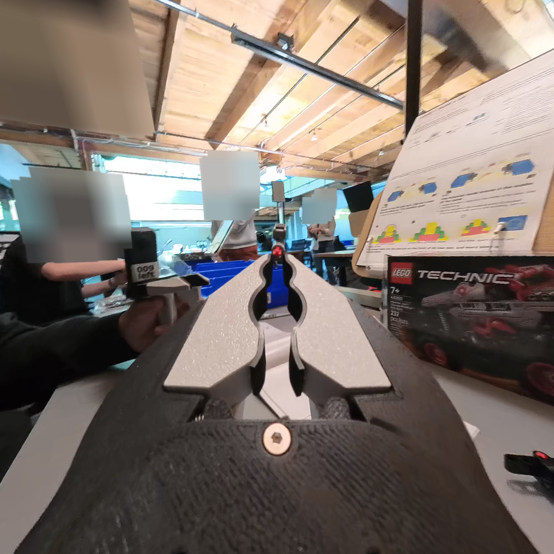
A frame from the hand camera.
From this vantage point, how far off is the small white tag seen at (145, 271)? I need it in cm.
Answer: 35.9 centimetres from the camera.
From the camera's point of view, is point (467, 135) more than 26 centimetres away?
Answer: yes
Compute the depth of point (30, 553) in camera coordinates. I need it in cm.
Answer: About 3.9 centimetres.
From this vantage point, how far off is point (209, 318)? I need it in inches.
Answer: The depth is 3.4 inches.
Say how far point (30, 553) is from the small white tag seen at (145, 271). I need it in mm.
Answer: That's roughly 363 millimetres.
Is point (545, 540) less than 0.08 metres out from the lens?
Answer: no
